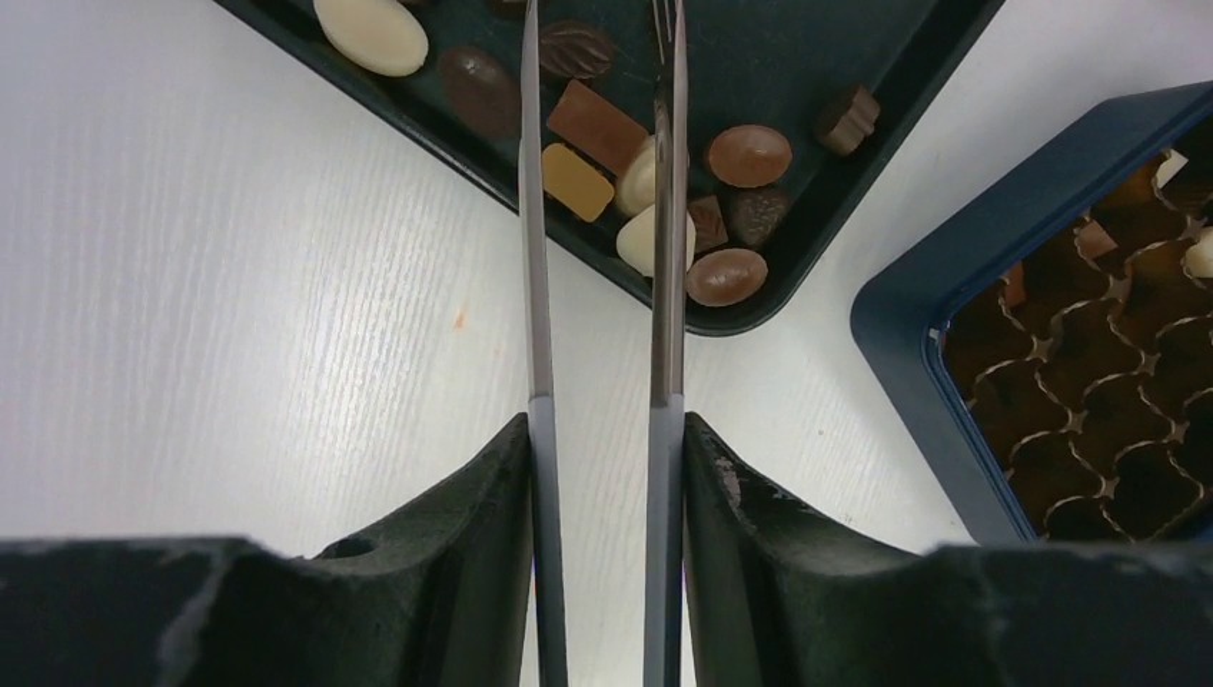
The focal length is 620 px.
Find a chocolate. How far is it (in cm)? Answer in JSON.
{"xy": [478, 82], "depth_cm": 22.8}
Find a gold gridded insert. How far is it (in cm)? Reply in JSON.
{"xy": [1080, 342], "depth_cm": 29.2}
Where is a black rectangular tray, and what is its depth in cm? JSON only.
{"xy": [777, 53], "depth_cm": 26.2}
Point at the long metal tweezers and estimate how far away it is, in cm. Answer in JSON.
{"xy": [541, 408], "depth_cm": 14.1}
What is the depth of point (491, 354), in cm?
26.8
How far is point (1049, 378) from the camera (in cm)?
29.4
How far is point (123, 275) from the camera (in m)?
0.235
